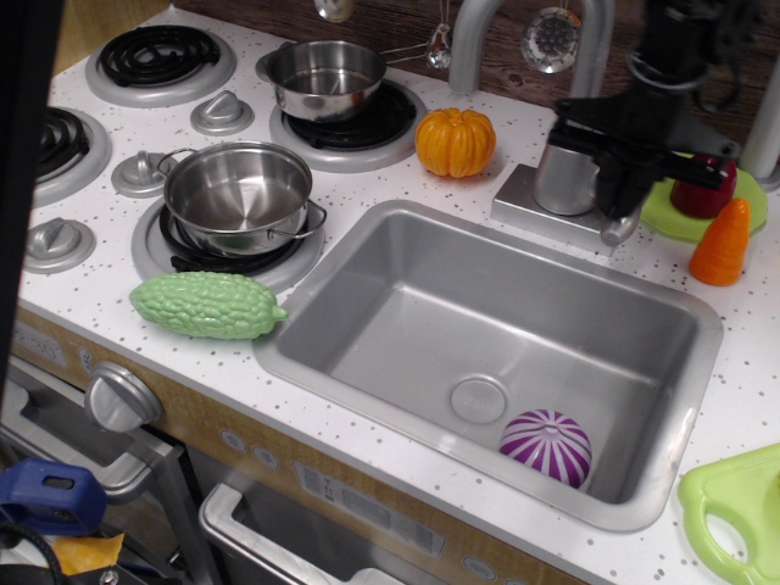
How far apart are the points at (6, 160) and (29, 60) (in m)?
0.02
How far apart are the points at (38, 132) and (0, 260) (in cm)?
2.9
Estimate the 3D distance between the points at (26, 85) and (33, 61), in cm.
0.5
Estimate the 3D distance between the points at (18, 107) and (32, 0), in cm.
2.0
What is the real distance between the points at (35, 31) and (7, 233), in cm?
4.2
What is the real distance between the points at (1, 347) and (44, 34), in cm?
7.0
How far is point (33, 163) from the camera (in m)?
0.15
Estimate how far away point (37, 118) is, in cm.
14.4
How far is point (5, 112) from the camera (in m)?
0.14
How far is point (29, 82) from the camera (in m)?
0.14
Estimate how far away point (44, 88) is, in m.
0.14
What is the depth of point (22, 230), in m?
0.15
